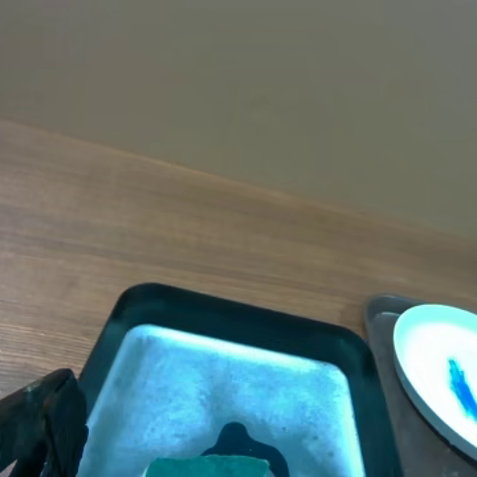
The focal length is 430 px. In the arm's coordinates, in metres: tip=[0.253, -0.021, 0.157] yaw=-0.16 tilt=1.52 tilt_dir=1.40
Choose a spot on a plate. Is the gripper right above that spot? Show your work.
Plate: pixel (461, 358)
Spot straight below the gripper: below the picture
Error right in the picture ≈ 0.221 m
Error up in the picture ≈ 0.239 m
Picture right, in the arm's axes = (cos(yaw), sin(yaw)) = (cos(-0.16), sin(-0.16)) = (0.987, -0.159)
Picture up, in the arm's axes = (-sin(yaw), cos(yaw)) = (0.159, 0.987)
Move = error right × picture right + error up × picture up = 0.221 × (0.987, -0.159) + 0.239 × (0.159, 0.987) = (0.256, 0.201) m
New position = tip + move = (0.253, -0.021) + (0.256, 0.201) = (0.509, 0.180) m
Length of the move = √(0.256² + 0.201²) = 0.325 m
Lined up (within 0.02 m)? 0.325 ≥ 0.02, so no
